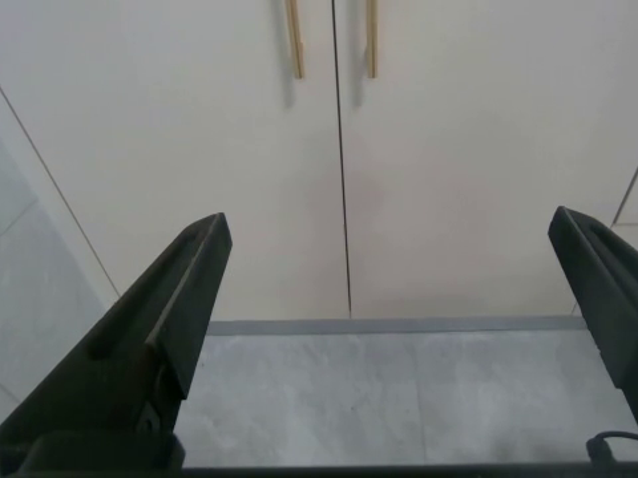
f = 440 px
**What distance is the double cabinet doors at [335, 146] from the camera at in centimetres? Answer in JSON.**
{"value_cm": 54.5}

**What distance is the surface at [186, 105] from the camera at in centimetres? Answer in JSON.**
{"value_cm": 51.9}

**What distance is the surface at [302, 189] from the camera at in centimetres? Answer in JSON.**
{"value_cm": 58.9}

